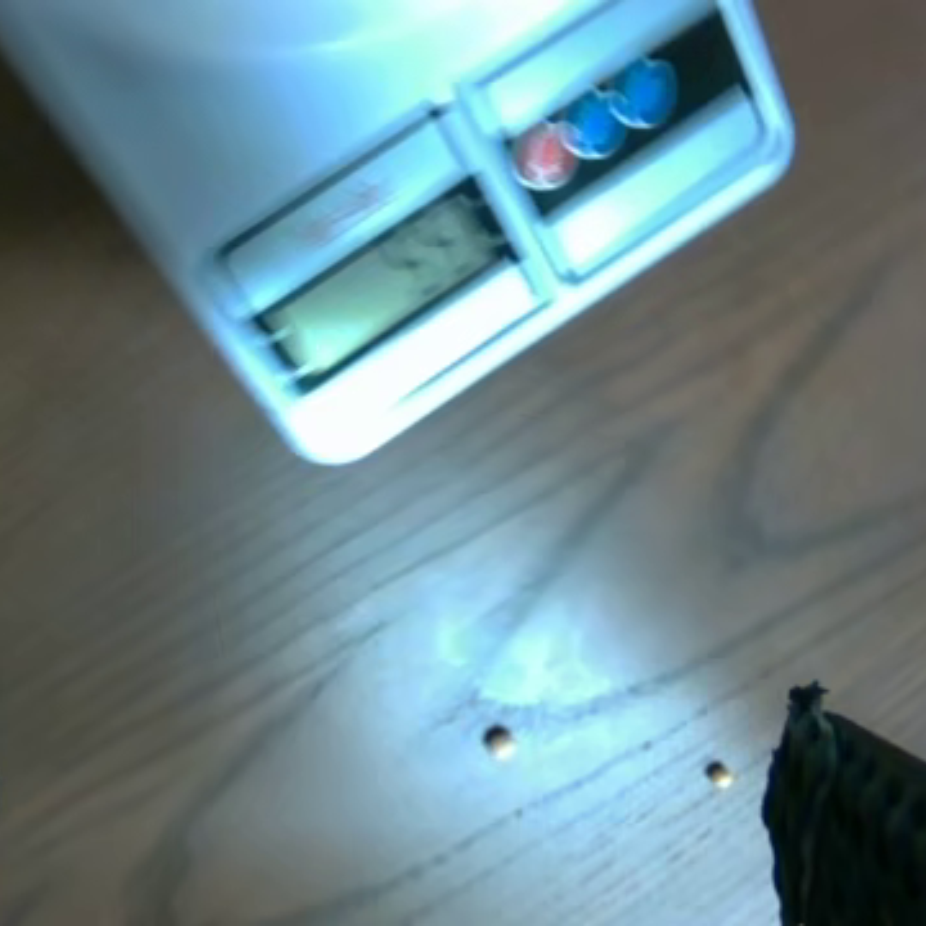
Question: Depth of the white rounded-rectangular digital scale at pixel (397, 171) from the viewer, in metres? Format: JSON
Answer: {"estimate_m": 0.198}

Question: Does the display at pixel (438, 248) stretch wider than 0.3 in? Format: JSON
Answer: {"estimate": true}

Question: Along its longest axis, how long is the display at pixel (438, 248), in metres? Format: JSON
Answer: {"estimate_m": 0.061}

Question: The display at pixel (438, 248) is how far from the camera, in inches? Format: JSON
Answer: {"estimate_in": 8.1}

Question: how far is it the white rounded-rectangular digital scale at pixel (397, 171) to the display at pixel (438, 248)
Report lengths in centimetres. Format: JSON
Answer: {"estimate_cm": 2.1}

